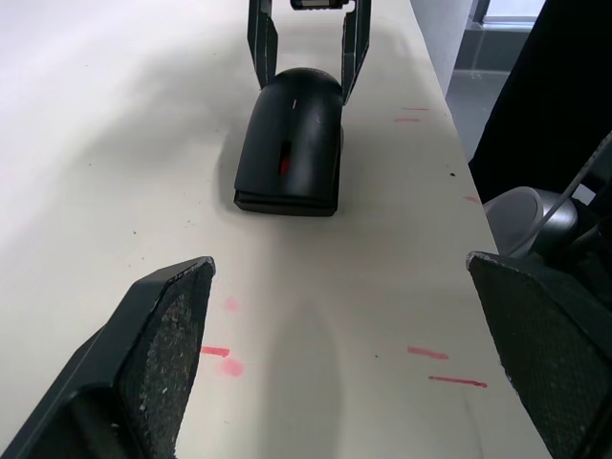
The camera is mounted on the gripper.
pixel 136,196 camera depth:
225 mm
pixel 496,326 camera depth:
88 mm
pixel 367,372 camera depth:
150 mm
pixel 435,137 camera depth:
277 mm
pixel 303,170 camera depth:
198 mm
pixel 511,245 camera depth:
414 mm
